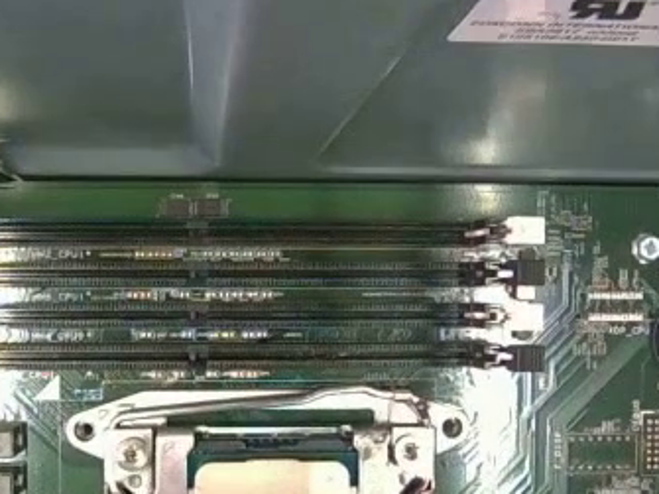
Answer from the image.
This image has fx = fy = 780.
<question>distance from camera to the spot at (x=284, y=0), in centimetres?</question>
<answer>It's roughly 8.9 cm from the lens.</answer>
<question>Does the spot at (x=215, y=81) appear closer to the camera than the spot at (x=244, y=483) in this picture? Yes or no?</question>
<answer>Yes.</answer>
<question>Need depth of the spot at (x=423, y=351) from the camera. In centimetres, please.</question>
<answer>I'd say 20.4 cm.</answer>
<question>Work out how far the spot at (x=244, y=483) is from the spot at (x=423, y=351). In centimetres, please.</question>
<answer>About 5.7 cm.</answer>
